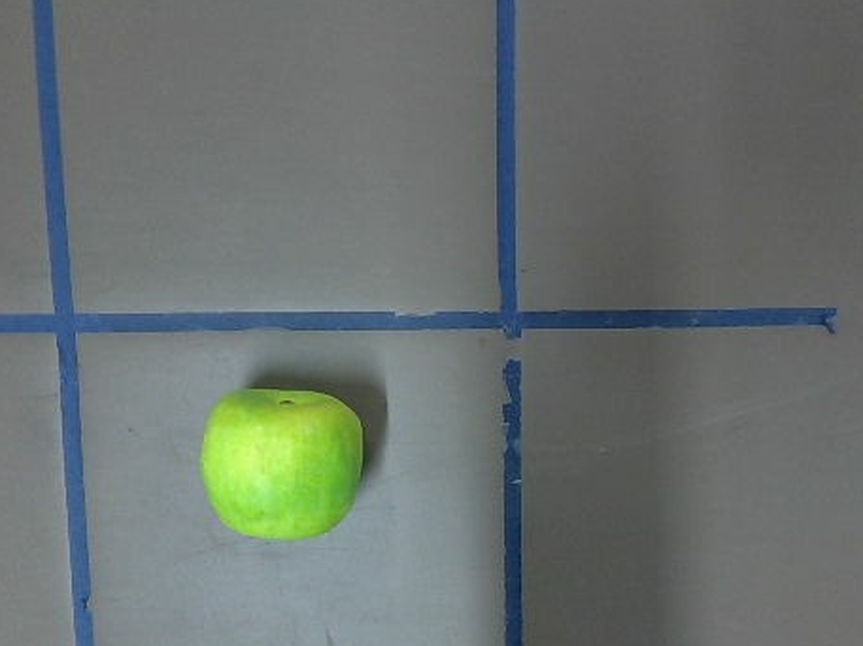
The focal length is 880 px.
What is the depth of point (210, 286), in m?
0.471
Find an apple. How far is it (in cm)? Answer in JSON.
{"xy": [282, 452], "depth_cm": 41.2}
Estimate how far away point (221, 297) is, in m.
0.472
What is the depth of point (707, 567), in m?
0.506
